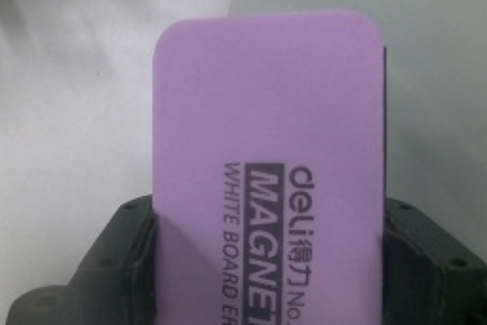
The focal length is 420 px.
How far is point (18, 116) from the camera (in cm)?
23.0
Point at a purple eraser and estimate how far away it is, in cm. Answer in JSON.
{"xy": [269, 80], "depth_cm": 8.4}
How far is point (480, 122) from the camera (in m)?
0.114
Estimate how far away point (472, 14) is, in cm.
11.0
